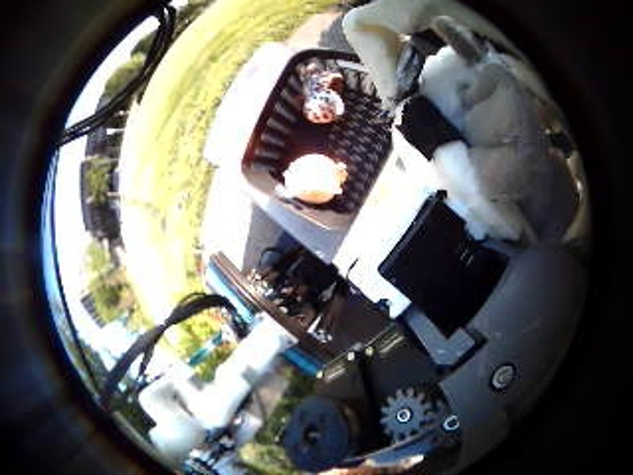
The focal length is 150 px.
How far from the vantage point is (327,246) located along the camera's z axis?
1.530 feet

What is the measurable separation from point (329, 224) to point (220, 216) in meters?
1.504

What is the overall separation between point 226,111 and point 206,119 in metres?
1.296

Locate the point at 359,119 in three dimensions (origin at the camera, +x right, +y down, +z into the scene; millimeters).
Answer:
(113, -294, 320)

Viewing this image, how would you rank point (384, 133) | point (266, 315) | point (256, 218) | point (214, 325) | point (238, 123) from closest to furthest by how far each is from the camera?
point (384, 133)
point (266, 315)
point (238, 123)
point (256, 218)
point (214, 325)

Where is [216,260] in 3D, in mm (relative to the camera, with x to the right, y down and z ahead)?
(-306, 83, 411)

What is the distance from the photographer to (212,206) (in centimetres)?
141.3

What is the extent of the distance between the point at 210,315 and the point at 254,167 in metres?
2.033

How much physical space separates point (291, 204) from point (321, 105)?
22.9cm

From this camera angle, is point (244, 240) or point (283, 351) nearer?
point (283, 351)

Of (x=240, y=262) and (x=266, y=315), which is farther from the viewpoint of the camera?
(x=240, y=262)

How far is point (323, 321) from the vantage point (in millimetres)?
411

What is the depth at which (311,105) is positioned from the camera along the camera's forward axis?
0.266 meters

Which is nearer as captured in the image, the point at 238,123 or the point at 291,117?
the point at 291,117

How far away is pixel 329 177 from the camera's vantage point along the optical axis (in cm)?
31.2

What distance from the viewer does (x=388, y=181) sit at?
34.4 centimetres

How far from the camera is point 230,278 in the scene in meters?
0.401

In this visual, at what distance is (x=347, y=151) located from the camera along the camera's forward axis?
0.355m

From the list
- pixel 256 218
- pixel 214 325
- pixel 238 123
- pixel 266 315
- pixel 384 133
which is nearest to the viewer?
pixel 384 133

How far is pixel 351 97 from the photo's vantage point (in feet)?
1.005

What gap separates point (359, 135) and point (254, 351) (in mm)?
627

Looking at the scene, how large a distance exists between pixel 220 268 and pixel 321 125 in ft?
1.662

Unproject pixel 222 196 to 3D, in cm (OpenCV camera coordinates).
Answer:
(-91.3, -36.1, 131.3)
